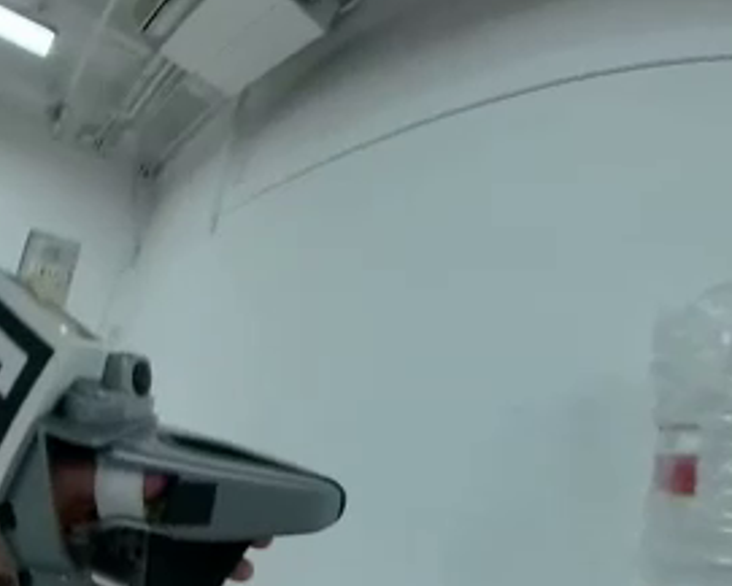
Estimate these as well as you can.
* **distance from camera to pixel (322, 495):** 0.184 m
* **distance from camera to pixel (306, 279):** 1.539 m
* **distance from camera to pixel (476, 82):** 1.319 m
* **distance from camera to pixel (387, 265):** 1.248 m
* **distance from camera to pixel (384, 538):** 0.917 m
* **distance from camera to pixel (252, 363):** 1.632 m
